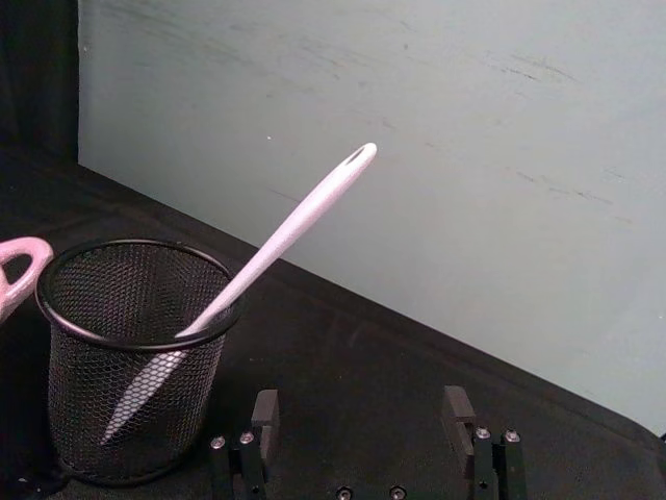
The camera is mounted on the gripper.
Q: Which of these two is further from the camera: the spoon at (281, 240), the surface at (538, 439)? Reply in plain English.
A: The surface at (538, 439), it's more distant.
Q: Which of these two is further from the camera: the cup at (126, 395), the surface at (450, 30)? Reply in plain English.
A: The surface at (450, 30), it's more distant.
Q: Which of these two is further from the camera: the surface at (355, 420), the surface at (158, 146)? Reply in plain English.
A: The surface at (158, 146), it's more distant.
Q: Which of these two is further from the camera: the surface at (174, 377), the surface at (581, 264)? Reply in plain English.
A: The surface at (581, 264), it's more distant.
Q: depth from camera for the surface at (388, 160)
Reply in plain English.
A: Its depth is about 0.685m.
